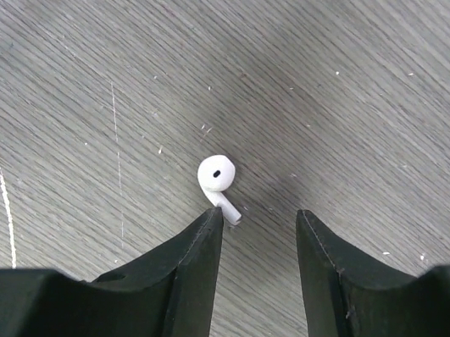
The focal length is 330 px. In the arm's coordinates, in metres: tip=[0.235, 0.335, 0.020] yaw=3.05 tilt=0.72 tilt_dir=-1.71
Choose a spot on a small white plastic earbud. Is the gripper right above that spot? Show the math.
Small white plastic earbud: pixel (215, 170)
Where the gripper would land: (258, 212)
Offset right in the image ≈ -0.018 m
Offset up in the image ≈ 0.020 m
Image right, in the arm's axes = (cos(yaw), sin(yaw)) = (cos(3.05), sin(3.05)) = (-0.996, 0.091)
Image up, in the arm's axes = (-sin(yaw), cos(yaw)) = (-0.091, -0.996)
Move = offset right · image right + offset up · image up = -0.018 · (-0.996, 0.091) + 0.020 · (-0.091, -0.996) = (0.016, -0.022) m
Target = tip + move = (0.235, 0.335) + (0.016, -0.022) = (0.251, 0.313) m
Distance to move = √(0.016² + (-0.022)²) = 0.027 m
Lined up (within 0.02 m)? 0.027 ≥ 0.02, so no
